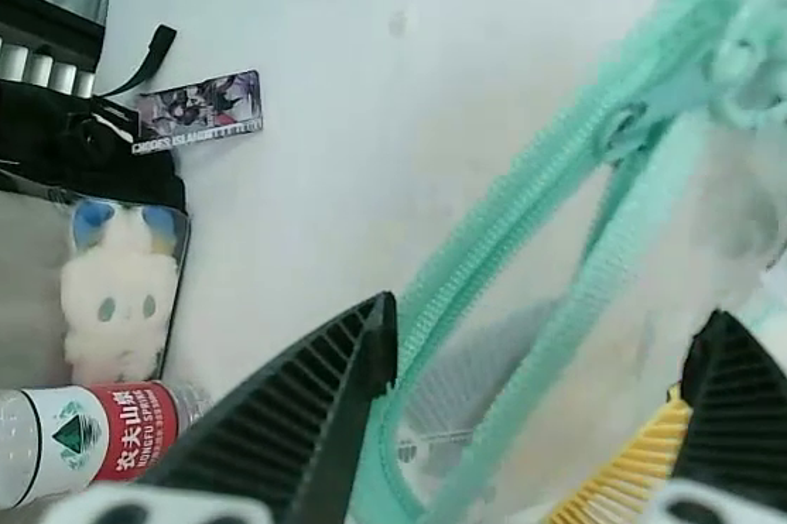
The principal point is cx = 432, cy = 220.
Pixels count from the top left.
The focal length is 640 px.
> Along the camera axes (x right, y down, z forward), how far is the small printed card from the camera in each direction? Give signed values in m.
[-0.162, -0.084, 0.474]
